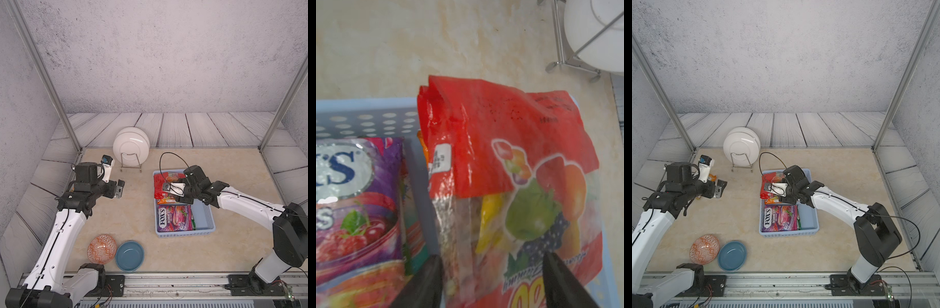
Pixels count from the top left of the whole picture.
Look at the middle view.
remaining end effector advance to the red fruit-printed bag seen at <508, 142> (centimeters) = 2.7
